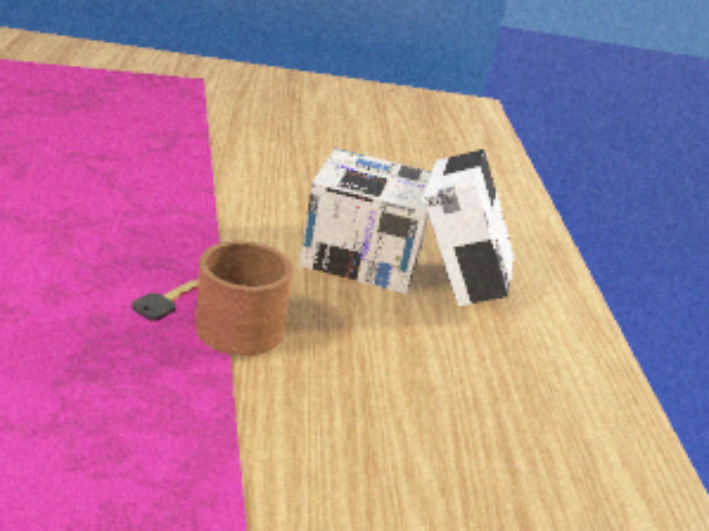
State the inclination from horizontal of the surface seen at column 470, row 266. 90°
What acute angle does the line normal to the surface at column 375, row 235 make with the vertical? 90°
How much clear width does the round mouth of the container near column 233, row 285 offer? 3.9 centimeters
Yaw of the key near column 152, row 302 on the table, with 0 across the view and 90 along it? 57°
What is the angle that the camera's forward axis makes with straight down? 60°
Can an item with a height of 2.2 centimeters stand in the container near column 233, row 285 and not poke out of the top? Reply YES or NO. YES
